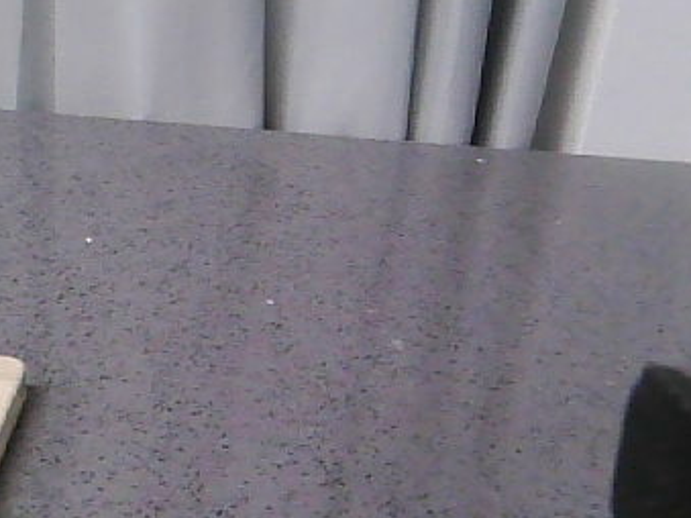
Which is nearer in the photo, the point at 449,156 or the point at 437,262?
the point at 437,262

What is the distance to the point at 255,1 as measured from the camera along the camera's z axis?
28.08 inches

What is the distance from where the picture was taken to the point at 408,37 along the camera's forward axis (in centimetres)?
72.4

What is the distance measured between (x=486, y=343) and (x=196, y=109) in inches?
12.62

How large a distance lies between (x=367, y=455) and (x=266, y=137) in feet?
1.163

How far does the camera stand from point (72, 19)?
0.727m

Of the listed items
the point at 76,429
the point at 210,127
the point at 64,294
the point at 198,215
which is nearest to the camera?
the point at 76,429

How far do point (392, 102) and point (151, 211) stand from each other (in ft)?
0.729

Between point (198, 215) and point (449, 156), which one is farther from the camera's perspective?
point (449, 156)

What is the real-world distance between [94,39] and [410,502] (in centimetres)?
45.9

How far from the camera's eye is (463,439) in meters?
0.462

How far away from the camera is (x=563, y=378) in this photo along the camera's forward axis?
515mm

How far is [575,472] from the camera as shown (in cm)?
45.0

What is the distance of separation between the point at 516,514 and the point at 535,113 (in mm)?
417

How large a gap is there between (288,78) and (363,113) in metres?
0.063

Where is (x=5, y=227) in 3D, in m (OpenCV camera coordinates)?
(-0.199, -0.018, 0.575)

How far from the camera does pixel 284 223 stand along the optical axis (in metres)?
0.624

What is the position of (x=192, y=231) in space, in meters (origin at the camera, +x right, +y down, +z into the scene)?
(-0.092, -0.016, 0.598)

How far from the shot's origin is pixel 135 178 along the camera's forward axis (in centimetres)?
65.3

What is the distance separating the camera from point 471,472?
1.453ft

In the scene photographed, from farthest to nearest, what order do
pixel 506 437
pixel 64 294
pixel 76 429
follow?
pixel 64 294 → pixel 506 437 → pixel 76 429

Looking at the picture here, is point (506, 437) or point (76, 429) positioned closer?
point (76, 429)

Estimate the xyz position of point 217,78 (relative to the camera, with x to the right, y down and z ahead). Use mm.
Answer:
(-96, -134, 732)
